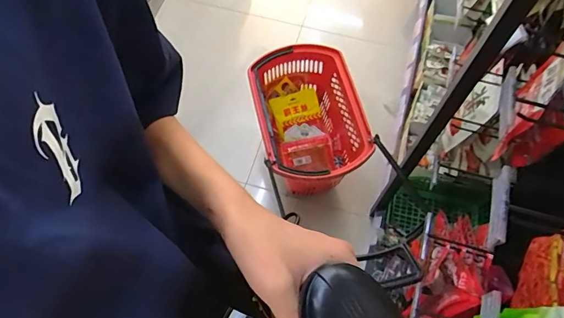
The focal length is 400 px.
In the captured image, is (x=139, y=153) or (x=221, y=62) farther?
(x=221, y=62)

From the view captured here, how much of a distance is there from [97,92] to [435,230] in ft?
2.75

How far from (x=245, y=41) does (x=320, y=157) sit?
807mm

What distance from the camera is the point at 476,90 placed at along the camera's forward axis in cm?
109.6

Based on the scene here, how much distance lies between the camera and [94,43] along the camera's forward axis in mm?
242

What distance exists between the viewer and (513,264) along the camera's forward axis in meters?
0.91

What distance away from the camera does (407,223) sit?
1.32 m

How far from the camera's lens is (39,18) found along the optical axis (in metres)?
0.20

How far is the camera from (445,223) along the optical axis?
0.92 m

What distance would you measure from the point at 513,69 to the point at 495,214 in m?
0.68

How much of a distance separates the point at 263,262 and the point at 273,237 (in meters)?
0.02

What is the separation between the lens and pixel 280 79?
1.44 metres

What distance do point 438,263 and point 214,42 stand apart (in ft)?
4.94

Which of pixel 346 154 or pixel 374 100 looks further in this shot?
pixel 374 100

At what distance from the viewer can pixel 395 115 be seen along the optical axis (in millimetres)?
1607

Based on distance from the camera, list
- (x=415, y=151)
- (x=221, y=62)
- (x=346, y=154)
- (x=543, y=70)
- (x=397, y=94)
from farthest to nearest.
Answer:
(x=221, y=62) > (x=397, y=94) > (x=346, y=154) > (x=415, y=151) > (x=543, y=70)

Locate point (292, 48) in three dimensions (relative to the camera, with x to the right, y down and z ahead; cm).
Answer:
(3.4, -36.9, 134.5)

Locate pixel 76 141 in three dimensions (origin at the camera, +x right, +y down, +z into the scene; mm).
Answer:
(-125, -10, 243)

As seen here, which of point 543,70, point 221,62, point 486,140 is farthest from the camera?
point 221,62

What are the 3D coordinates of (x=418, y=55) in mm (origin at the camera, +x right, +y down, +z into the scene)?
(547, -416, 1612)

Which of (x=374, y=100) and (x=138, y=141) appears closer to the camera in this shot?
(x=138, y=141)

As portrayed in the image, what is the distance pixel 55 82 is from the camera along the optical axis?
0.706 ft

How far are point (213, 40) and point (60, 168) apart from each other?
6.080ft
